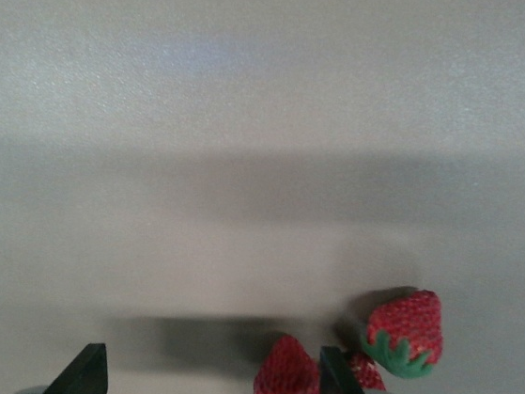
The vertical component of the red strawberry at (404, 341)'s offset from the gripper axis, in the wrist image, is 0.01 m up.
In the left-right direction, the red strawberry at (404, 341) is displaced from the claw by 0.08 m to the right.
